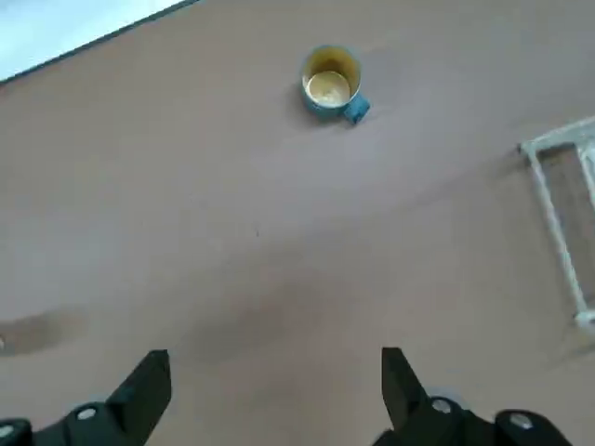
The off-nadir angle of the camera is 5 deg.
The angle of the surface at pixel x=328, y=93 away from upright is 89 deg.
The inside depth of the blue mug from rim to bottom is 8.3 cm.
